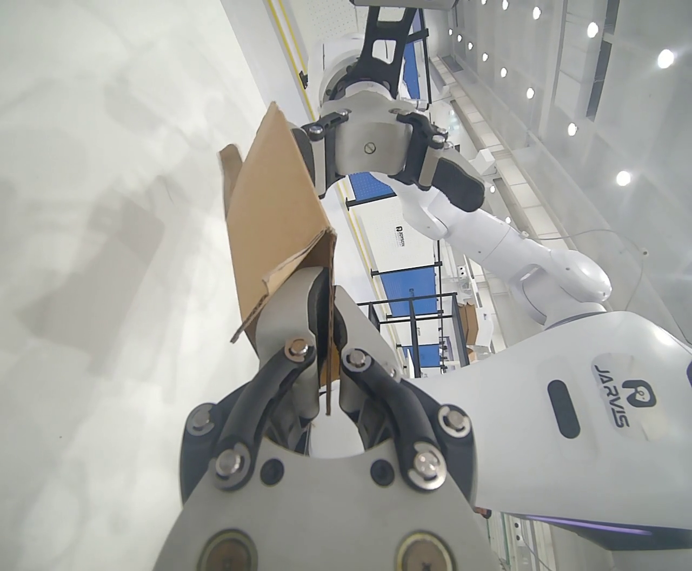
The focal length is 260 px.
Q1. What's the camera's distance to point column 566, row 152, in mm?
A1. approx. 3838 mm

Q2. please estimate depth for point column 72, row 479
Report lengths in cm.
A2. approx. 15.8 cm

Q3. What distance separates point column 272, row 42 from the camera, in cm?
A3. approx. 196.5 cm

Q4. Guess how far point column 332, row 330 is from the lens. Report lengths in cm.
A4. approx. 10.6 cm

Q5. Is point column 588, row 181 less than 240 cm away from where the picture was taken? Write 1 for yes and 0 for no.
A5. 0

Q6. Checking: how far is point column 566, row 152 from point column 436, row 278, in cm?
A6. approx. 293.2 cm

